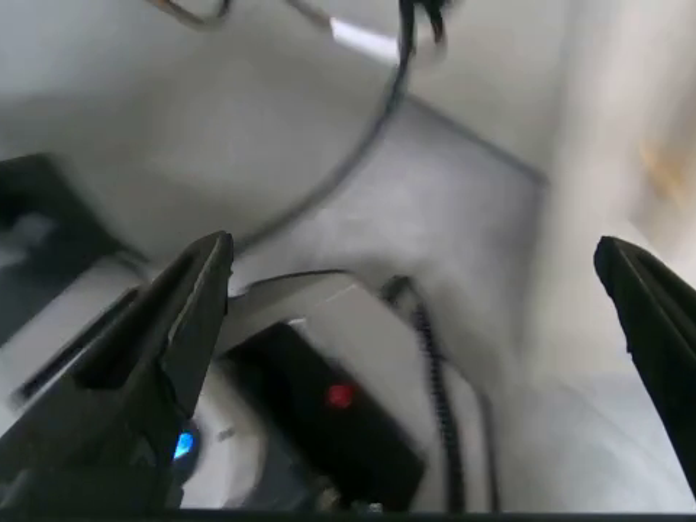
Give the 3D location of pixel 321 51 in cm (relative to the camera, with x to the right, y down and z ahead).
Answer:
(-4.2, -34.7, 79.2)

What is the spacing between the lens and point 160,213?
0.808 m

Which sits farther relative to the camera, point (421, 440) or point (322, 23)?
point (322, 23)

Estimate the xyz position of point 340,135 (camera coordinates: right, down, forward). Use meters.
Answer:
(-0.013, -0.247, 0.942)

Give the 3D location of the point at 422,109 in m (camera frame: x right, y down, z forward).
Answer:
(0.147, -0.294, 0.915)

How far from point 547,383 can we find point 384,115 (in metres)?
0.599

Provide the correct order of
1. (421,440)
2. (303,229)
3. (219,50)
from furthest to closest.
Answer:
(303,229) → (219,50) → (421,440)

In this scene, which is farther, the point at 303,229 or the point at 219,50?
the point at 303,229

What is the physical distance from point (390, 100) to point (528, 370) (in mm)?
580

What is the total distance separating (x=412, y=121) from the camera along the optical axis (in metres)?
1.021

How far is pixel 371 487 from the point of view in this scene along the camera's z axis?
0.525 m

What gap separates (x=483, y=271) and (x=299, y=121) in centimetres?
42.5

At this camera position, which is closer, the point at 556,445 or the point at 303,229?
the point at 556,445

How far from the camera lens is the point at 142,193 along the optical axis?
0.768 m

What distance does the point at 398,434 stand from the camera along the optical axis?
1.781ft

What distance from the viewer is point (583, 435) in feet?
2.245

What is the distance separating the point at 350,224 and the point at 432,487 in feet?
1.830

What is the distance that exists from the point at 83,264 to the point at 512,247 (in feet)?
2.149

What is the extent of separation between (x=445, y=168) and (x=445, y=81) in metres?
0.206

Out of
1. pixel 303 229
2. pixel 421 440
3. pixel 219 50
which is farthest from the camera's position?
pixel 303 229

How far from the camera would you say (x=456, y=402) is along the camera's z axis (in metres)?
0.545

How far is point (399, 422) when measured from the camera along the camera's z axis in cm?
54.8

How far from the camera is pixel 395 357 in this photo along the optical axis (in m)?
0.581
